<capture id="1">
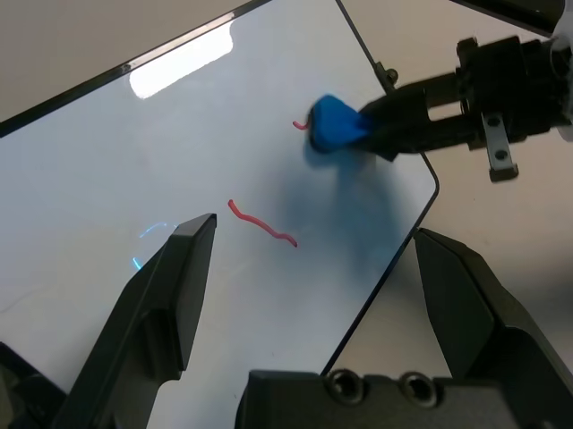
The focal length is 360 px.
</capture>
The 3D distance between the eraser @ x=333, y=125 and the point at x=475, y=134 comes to 0.092 metres.
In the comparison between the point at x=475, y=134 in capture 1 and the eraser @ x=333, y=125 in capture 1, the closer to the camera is the point at x=475, y=134 in capture 1.
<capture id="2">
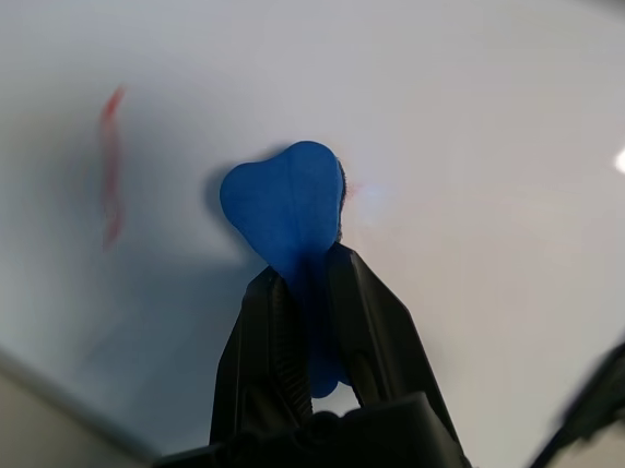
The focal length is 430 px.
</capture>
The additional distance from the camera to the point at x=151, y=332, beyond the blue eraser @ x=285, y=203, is 0.041 metres.
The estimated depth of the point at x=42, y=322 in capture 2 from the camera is 0.169 metres.
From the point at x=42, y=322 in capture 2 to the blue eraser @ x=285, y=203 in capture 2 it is 0.120 metres.
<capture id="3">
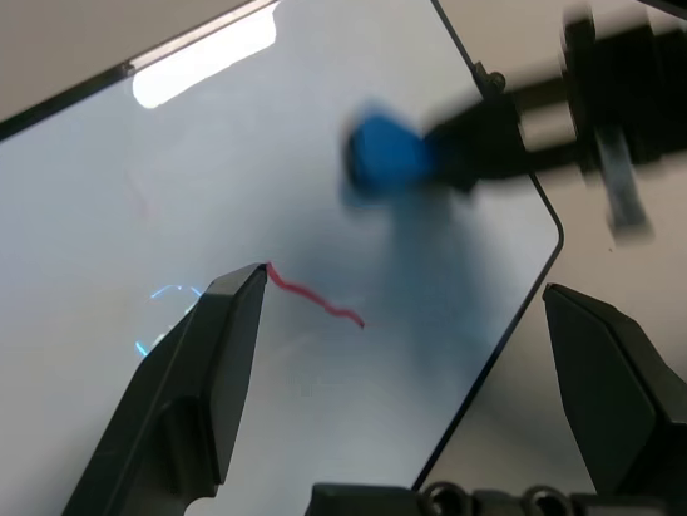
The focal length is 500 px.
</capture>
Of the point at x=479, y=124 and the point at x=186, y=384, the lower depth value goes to the point at x=186, y=384.
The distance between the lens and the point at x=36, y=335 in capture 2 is 0.171 metres.
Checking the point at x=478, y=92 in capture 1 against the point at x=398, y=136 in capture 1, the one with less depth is the point at x=478, y=92 in capture 1.
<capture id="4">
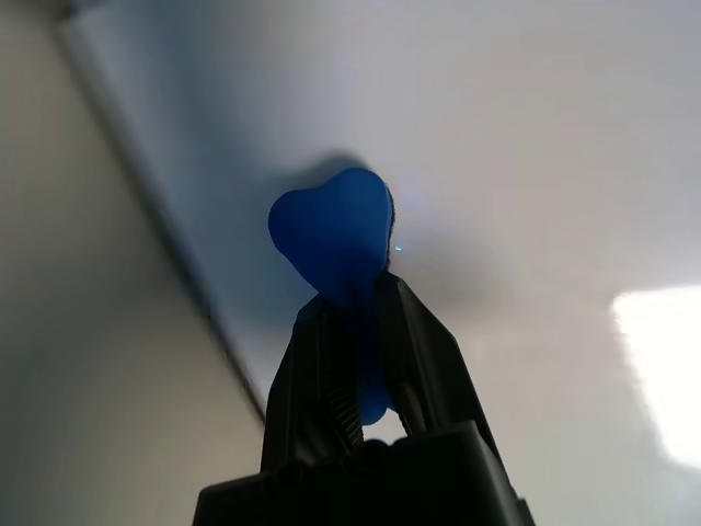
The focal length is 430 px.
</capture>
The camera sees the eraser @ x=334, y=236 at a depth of 0.128 metres.
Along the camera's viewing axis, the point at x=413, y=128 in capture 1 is 0.232 metres out.
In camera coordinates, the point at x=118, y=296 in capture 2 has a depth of 0.164 metres.
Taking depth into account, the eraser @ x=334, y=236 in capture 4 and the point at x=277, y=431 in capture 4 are 0.059 metres apart.
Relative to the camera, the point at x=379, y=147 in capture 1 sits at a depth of 0.251 metres.
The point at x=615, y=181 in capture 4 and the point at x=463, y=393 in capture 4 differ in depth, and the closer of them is the point at x=463, y=393 in capture 4.
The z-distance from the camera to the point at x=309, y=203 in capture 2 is 0.125 metres.
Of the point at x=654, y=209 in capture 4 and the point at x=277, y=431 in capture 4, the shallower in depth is the point at x=277, y=431 in capture 4.
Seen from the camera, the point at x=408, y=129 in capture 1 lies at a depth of 0.234 metres.
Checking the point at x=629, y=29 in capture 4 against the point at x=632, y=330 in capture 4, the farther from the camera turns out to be the point at x=632, y=330 in capture 4.
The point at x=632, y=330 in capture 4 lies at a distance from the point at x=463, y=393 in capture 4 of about 0.097 metres.
